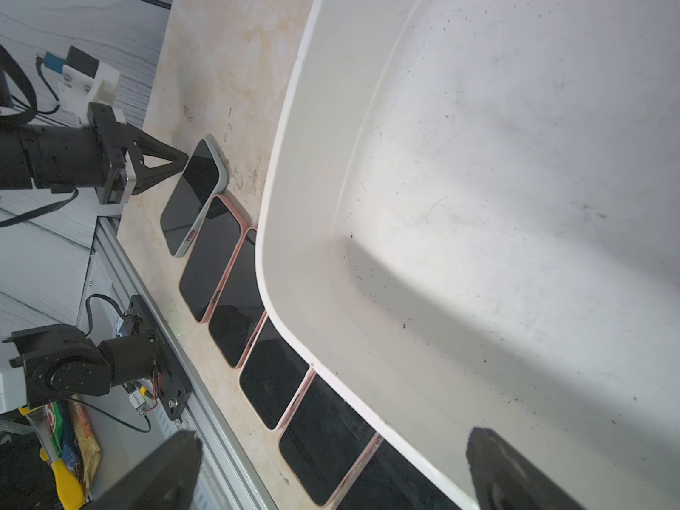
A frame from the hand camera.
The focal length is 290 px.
(1) the move, not forward, that aims the claw at the phone at (204, 179)? Reply in plain English.
Solution: 6.7 inches to the left and 0.7 inches up, then it's aligned.
